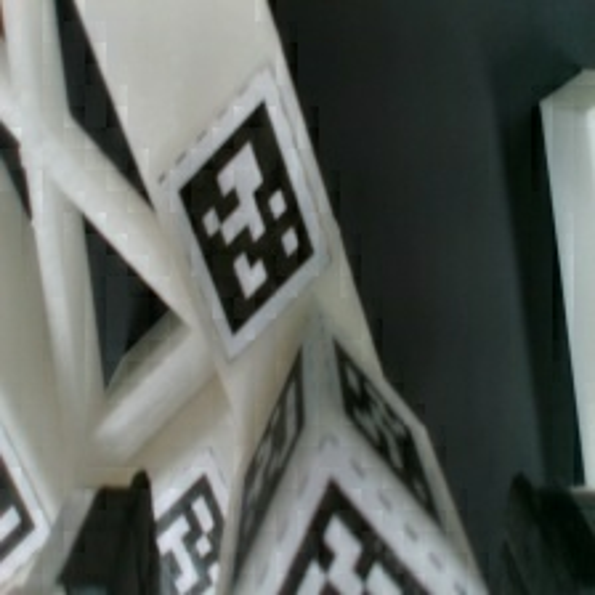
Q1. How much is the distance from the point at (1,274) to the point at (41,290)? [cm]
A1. Roughly 0.8 centimeters.

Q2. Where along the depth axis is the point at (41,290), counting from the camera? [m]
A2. I'd estimate 0.102 meters.

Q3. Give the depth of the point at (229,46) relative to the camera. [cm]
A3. I'd estimate 8.0 centimeters.

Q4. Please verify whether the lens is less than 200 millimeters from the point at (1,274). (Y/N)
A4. Y.

